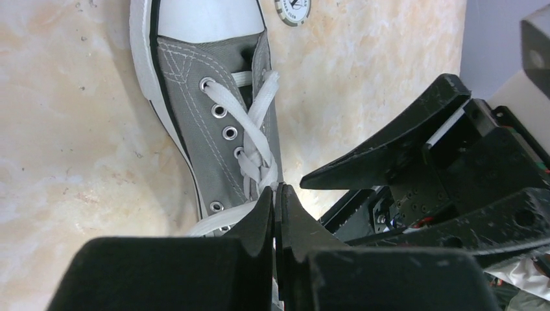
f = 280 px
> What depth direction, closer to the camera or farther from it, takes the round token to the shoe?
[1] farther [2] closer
[2] closer
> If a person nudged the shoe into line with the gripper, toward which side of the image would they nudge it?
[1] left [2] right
[2] right
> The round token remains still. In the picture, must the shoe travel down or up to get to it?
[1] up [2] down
[1] up
